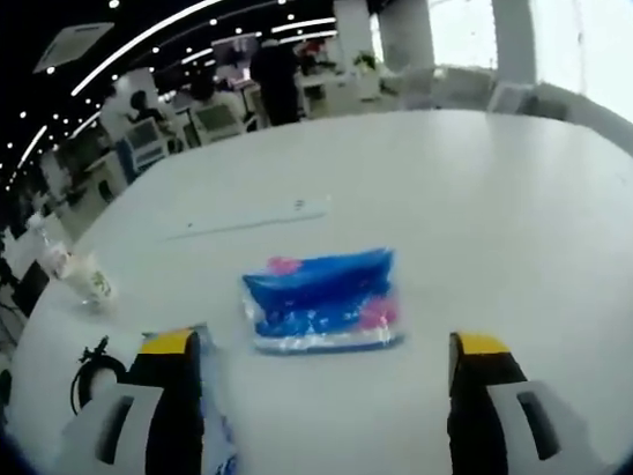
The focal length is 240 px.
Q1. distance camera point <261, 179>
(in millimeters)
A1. 467 mm.

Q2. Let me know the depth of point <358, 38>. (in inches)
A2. 152.4 in.

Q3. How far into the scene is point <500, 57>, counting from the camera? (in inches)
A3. 58.7 in.

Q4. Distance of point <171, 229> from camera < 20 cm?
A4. No.

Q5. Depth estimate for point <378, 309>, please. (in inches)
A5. 7.7 in.

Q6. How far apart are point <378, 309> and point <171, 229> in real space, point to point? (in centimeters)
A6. 37.6 cm.

